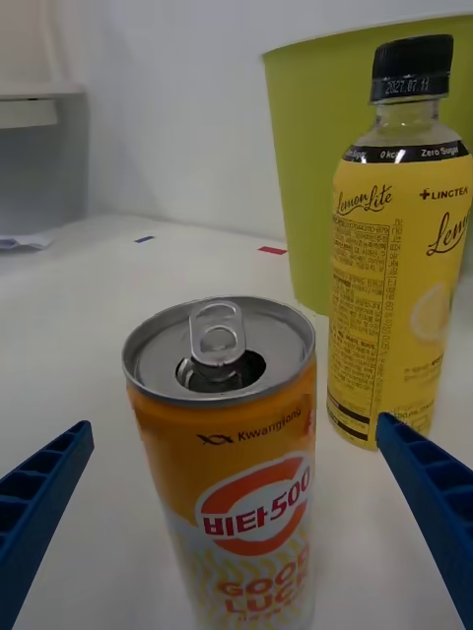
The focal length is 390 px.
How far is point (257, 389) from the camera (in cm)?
8.6
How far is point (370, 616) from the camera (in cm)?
15.8
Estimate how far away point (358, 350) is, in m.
0.203
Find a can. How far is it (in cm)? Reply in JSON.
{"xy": [226, 416], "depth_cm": 8.5}
